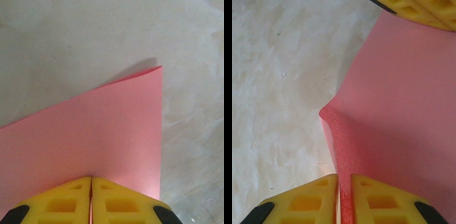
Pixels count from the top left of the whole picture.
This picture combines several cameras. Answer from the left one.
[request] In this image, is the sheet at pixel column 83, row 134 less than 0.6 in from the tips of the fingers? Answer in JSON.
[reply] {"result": false}
